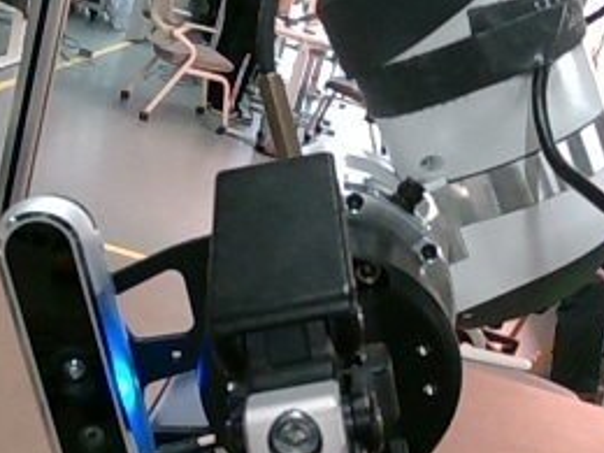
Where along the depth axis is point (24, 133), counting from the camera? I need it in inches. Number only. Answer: 56.6
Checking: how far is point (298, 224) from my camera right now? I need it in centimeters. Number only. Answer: 21.7
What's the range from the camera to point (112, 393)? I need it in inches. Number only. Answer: 9.6
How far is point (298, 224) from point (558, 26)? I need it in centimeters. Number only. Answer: 18.9
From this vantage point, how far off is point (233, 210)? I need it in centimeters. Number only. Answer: 22.5
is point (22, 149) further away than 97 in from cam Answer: Nope
